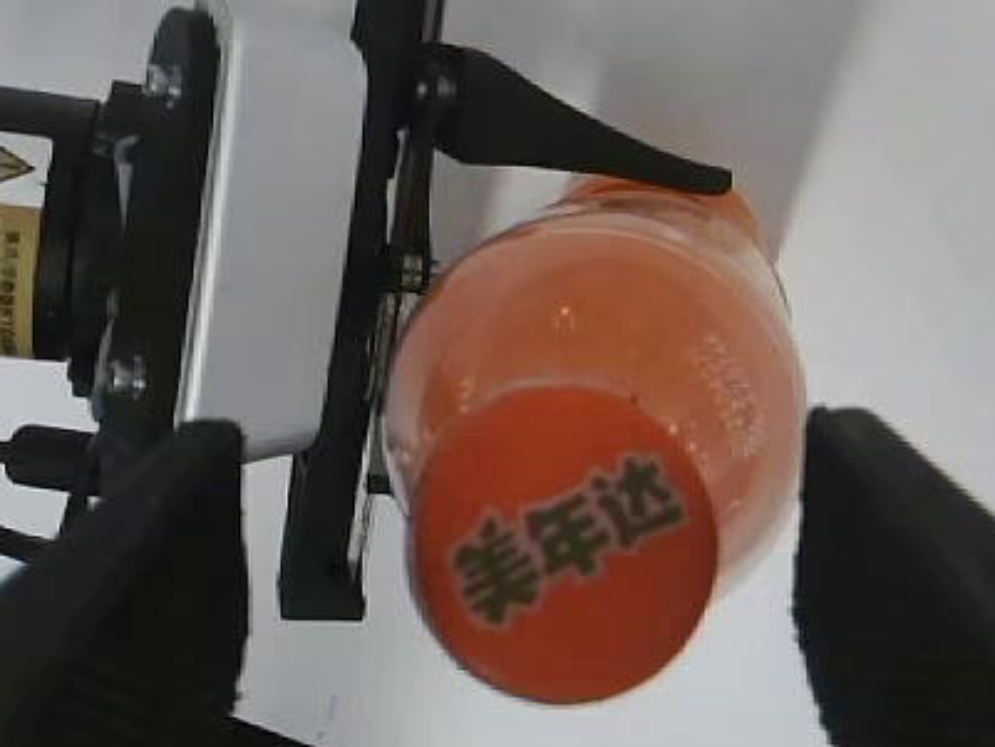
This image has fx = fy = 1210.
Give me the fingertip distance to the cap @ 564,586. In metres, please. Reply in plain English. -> The Euclidean distance from the gripper fingertips to the cap @ 564,586 is 0.011m.
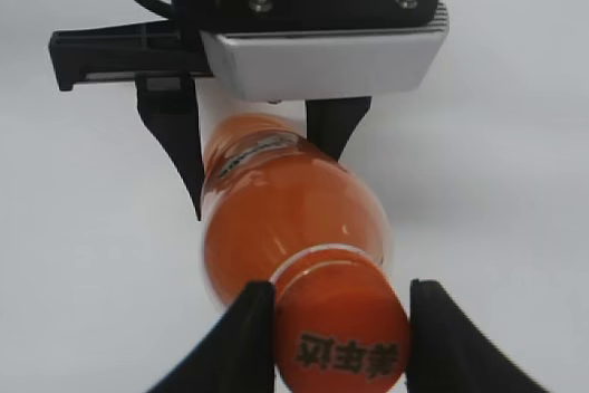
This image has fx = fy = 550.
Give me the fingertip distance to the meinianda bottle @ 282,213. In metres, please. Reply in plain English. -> The Euclidean distance from the gripper fingertips to the meinianda bottle @ 282,213 is 0.035m.
